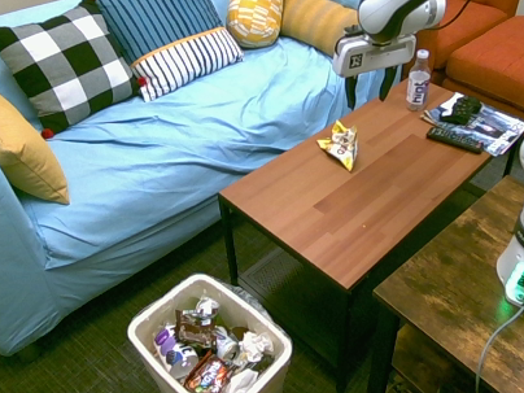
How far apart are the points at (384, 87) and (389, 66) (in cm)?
5.7
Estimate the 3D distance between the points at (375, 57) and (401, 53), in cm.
7.3
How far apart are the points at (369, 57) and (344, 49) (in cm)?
7.0
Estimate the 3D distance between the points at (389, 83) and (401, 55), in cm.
7.5
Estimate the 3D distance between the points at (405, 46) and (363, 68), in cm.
11.4
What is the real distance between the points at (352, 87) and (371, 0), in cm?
26.1
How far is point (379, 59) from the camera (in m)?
1.116
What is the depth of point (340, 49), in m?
1.061
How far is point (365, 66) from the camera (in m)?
1.105
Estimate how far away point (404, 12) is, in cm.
87.3
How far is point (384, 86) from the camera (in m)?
1.193
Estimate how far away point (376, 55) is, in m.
1.106
